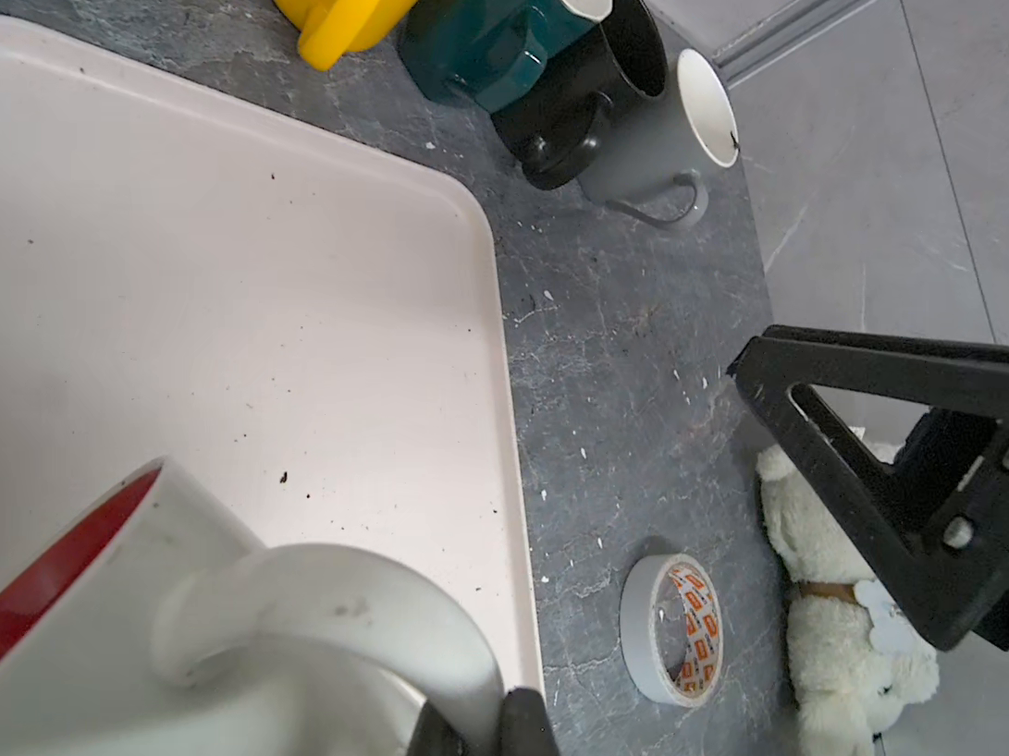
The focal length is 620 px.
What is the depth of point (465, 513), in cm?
34.0
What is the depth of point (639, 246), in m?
0.538
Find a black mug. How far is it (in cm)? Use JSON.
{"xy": [605, 77], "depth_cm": 37.9}
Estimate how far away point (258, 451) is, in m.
0.271
